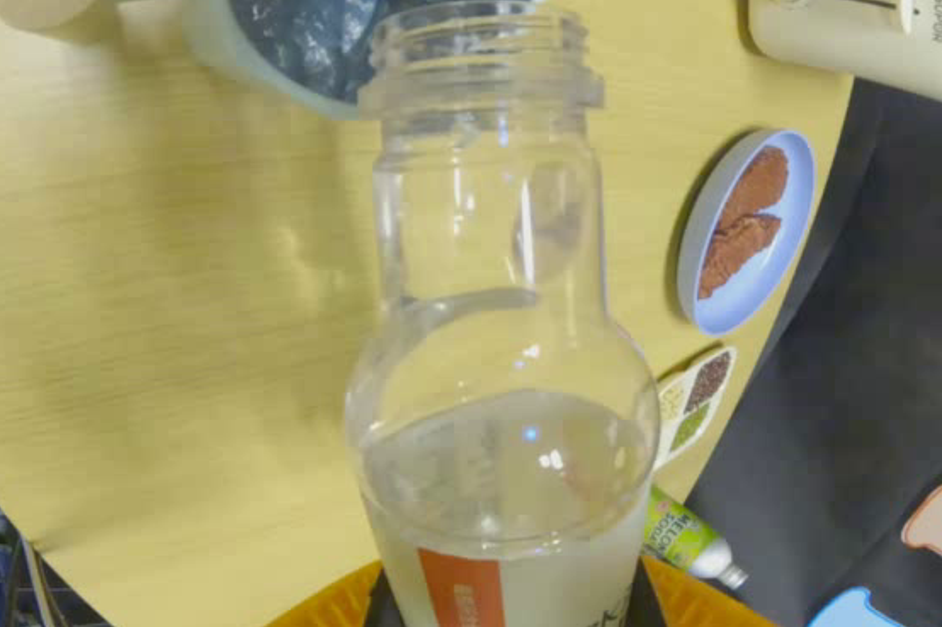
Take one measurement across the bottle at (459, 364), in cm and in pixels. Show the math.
Physical span ≈ 5.1 cm
Edge pixels: (357, 364), (645, 364)
Span in pixels = 645 - 357 = 288 px
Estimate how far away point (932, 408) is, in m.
0.621
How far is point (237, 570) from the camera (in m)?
0.306
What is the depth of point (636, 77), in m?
0.295
